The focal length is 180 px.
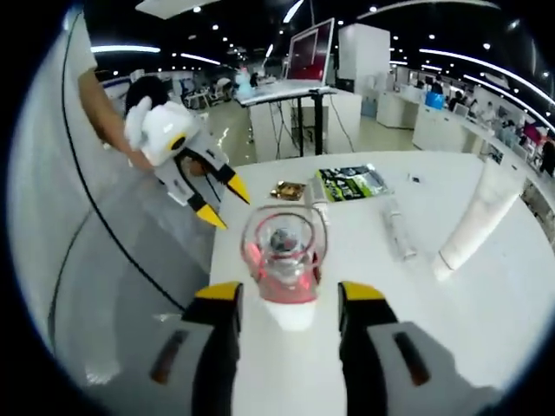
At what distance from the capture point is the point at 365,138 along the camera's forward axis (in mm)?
2660

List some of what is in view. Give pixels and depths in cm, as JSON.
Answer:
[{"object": "screen", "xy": [310, 52], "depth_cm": 45.7}]

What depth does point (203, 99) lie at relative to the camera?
15.087 feet

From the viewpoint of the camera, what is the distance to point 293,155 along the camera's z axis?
204.1 cm

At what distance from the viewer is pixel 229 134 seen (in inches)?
123.87

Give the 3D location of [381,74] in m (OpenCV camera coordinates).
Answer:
(2.044, -2.844, 2.840)

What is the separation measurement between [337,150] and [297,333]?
86.99 inches

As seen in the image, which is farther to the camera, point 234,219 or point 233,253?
point 234,219

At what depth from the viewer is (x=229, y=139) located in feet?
9.56

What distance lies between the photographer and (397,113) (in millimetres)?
2910

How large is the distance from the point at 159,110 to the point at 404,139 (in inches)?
139.90

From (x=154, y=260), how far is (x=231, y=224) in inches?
5.95

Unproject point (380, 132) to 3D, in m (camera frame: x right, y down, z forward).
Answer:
(1.735, -1.358, 2.950)

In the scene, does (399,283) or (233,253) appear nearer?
(399,283)

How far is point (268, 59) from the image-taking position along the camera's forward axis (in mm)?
4121

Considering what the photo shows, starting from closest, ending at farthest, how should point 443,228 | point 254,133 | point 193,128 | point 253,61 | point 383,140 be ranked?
point 193,128, point 443,228, point 254,133, point 383,140, point 253,61

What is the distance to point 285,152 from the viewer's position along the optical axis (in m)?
2.02

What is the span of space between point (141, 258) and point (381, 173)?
1.684 feet
